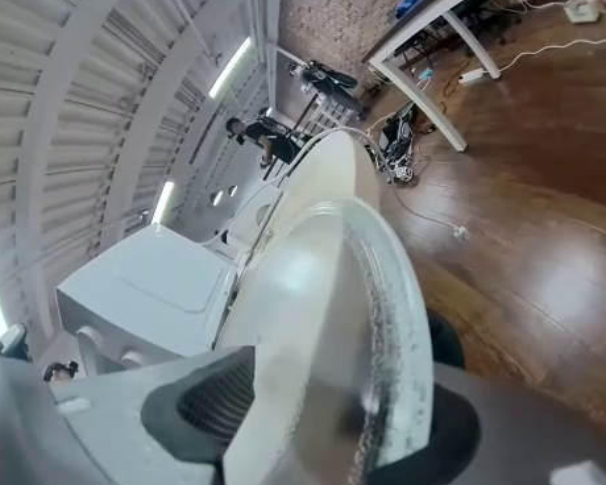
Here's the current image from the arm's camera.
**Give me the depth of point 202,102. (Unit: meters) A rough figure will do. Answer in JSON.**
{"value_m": 3.34}

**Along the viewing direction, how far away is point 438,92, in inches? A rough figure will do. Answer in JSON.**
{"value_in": 51}

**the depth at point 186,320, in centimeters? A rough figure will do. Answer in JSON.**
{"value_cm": 25}

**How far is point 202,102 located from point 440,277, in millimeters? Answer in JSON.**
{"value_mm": 4734}

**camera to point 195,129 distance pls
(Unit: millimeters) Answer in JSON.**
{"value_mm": 3555}

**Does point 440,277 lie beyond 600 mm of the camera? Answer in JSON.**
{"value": true}

